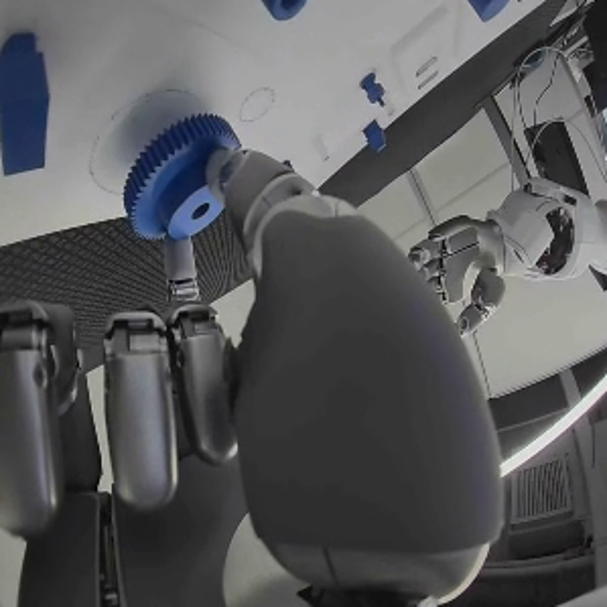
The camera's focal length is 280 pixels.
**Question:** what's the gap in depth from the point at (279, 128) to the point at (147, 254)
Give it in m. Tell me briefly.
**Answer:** 0.053 metres, approximately.

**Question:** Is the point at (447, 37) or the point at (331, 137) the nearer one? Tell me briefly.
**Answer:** That's the point at (447, 37).

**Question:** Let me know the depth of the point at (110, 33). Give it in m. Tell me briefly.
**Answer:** 0.054 metres from the camera.

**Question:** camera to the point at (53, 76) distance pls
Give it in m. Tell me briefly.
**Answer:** 0.051 metres or so.

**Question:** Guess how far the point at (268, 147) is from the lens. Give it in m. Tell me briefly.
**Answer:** Close to 0.195 metres.

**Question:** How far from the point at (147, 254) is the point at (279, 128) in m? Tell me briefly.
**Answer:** Straight line: 0.157 metres.

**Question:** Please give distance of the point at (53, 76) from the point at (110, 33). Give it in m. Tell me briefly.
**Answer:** About 0.022 metres, straight-line.

